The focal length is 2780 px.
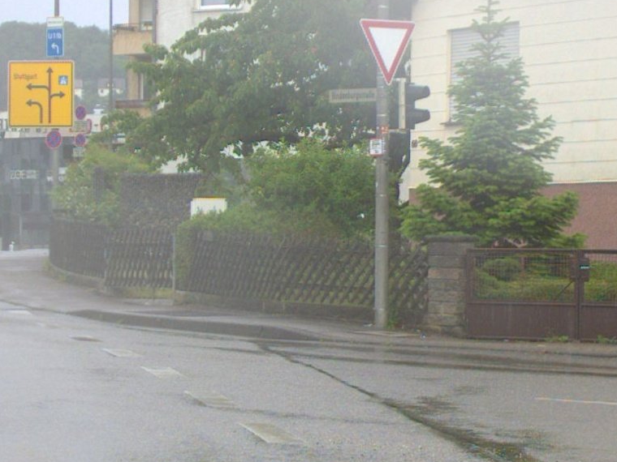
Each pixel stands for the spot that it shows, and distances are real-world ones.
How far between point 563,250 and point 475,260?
3.76ft

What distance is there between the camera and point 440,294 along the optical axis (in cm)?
3173

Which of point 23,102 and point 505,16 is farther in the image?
point 23,102

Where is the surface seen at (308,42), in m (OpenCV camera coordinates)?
(0.01, -2.84, 42.25)

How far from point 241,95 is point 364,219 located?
5.96m

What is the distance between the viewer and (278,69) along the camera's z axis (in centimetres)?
4241

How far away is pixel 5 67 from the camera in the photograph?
62.2 metres

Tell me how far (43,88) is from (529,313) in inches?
1296

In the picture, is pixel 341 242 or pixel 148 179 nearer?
pixel 341 242

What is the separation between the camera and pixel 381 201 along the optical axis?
1441 inches

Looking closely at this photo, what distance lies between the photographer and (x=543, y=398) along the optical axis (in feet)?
69.6

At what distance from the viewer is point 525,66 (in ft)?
107

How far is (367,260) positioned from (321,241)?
0.88m

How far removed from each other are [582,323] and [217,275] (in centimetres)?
689

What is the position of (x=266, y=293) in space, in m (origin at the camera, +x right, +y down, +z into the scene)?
(-0.52, 0.78, 34.64)

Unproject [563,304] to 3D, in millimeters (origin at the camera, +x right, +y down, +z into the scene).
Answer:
(2782, 798, 30450)

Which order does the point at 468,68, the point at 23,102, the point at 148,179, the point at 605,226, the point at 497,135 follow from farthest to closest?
1. the point at 23,102
2. the point at 148,179
3. the point at 468,68
4. the point at 605,226
5. the point at 497,135

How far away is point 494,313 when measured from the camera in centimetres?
3102

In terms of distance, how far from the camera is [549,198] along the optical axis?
32.1 m

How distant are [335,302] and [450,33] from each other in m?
6.94

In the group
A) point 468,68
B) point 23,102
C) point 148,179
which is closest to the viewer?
point 468,68

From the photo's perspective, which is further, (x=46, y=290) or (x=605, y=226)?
(x=46, y=290)

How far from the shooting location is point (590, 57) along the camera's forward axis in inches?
1411
